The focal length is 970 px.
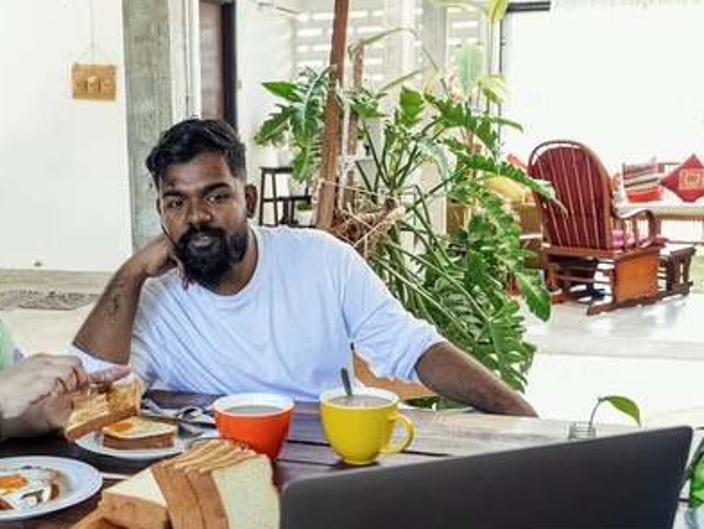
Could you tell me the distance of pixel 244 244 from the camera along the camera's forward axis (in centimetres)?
217

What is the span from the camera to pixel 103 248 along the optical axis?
818 cm

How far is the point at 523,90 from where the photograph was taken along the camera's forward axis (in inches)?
520

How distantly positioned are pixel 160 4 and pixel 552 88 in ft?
32.2

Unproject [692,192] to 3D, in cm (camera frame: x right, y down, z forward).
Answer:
(386, -80, 1167)

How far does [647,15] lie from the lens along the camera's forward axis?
41.7 ft

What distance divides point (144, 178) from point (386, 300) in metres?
2.08

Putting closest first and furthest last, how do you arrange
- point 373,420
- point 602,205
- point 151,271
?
point 373,420 → point 151,271 → point 602,205

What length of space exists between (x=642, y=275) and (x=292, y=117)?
15.5 feet

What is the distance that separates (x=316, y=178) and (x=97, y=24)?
206 inches

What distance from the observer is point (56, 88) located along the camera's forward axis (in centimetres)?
808

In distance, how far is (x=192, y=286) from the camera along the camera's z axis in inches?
86.6

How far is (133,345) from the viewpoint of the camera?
2.19m

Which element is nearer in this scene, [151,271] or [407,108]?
[151,271]

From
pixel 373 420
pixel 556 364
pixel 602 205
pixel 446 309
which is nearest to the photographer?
pixel 373 420

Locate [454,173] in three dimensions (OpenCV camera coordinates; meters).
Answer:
(0.38, -0.34, 3.75)

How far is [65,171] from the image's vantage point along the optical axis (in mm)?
8178

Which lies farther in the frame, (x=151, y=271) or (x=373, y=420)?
(x=151, y=271)

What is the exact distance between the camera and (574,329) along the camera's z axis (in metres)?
6.47

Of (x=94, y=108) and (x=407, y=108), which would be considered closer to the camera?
(x=407, y=108)

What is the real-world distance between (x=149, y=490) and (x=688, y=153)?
41.8ft

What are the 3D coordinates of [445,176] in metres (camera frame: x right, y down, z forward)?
(0.34, -0.32, 3.68)

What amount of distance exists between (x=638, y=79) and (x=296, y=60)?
14.2 ft
